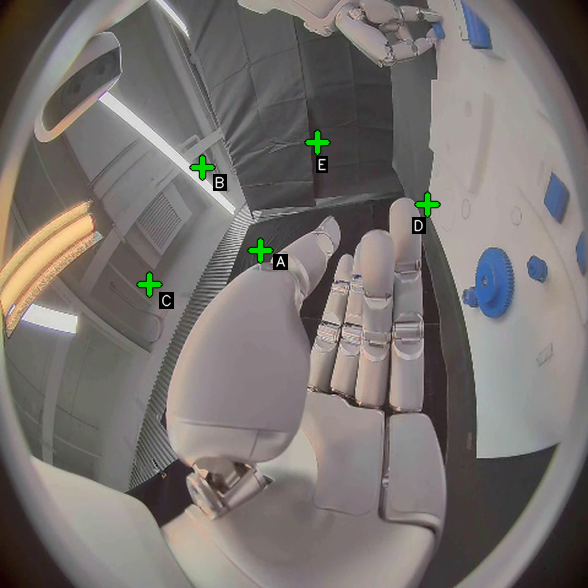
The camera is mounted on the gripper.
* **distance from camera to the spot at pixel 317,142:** 92 centimeters.
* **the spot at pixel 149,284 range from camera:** 132 centimeters.
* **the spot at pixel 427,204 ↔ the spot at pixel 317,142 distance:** 91 centimeters.
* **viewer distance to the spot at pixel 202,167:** 192 centimeters.
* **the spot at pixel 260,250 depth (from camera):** 125 centimeters.
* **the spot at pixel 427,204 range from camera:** 28 centimeters.
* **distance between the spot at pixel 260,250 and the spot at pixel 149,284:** 127 centimeters.
